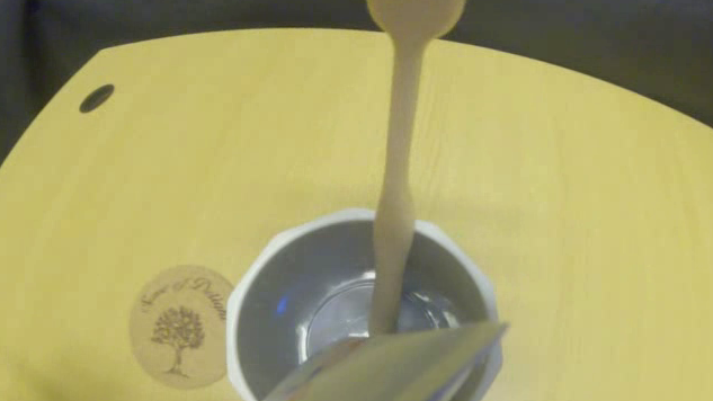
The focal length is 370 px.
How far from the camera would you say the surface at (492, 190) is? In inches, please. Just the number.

10.0

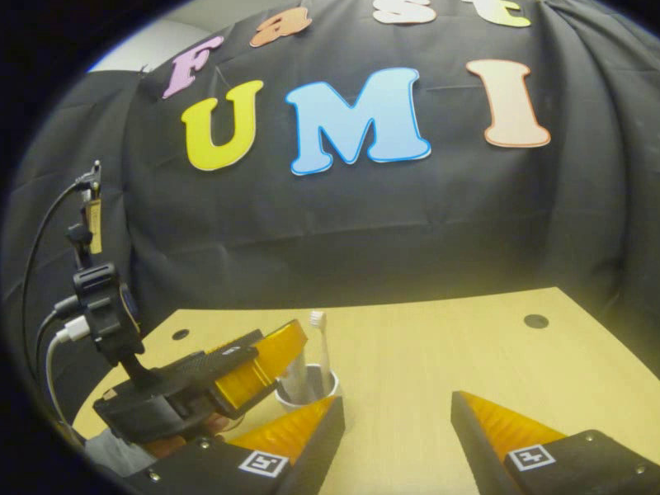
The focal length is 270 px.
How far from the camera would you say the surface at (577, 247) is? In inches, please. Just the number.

18.4

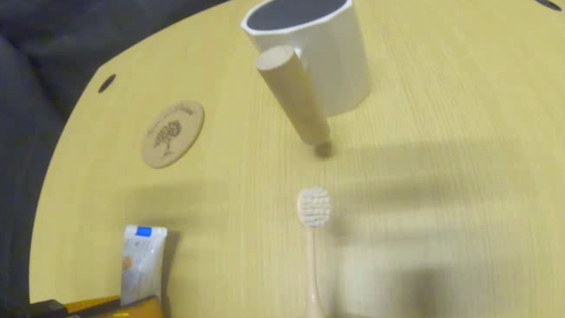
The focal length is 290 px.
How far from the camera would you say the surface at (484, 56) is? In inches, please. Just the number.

8.1

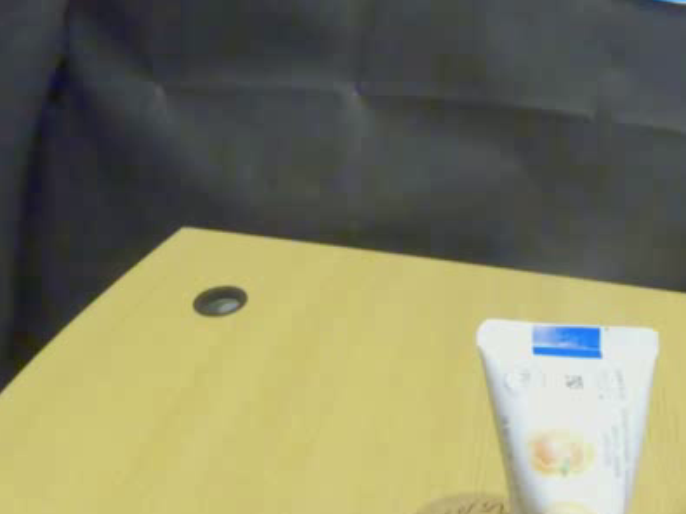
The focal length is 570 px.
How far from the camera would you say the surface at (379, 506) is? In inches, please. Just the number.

14.9

